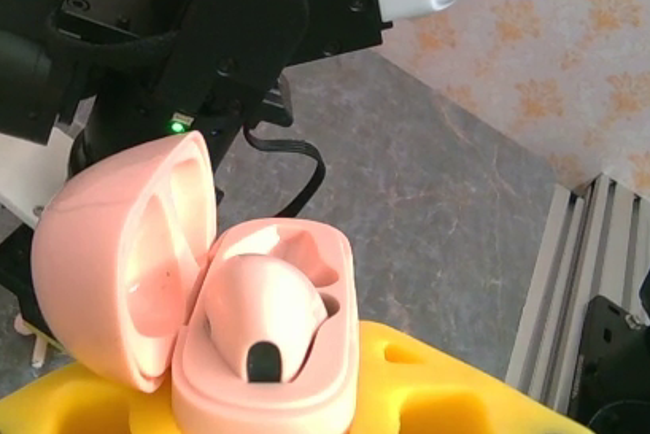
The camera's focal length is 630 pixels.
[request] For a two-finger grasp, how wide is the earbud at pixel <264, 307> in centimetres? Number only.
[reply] 1.4
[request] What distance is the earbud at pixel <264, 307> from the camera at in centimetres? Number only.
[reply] 6.8
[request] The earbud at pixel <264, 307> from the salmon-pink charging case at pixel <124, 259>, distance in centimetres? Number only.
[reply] 1.6
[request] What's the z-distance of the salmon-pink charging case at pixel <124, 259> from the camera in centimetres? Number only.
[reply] 6.8
